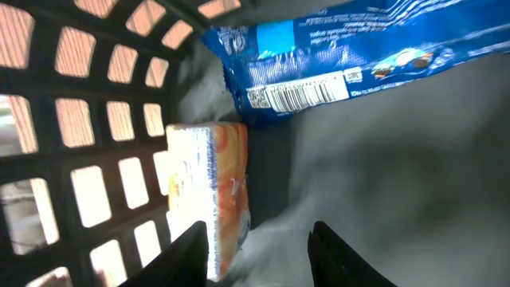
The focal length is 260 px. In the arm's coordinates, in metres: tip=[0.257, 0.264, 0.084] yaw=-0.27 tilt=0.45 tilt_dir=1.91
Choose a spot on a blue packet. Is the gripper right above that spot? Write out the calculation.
Blue packet: at (331, 56)
Going straight down, the gripper lands at: (284, 189)
Error right in the image ≈ 0.026 m
Error up in the image ≈ 0.068 m
Image right, in the arm's axes = (cos(yaw), sin(yaw)) = (cos(-0.27), sin(-0.27)) = (0.964, -0.267)
Image up, in the arm's axes = (-sin(yaw), cos(yaw)) = (0.267, 0.964)
Move = error right × image right + error up × image up = 0.026 × (0.964, -0.267) + 0.068 × (0.267, 0.964) = (0.043, 0.059) m
Target = tip + move = (0.257, 0.264) + (0.043, 0.059) = (0.300, 0.323) m
Distance to move = √(0.043² + 0.059²) = 0.073 m
Lined up (within 0.02 m)? 0.073 ≥ 0.02, so no
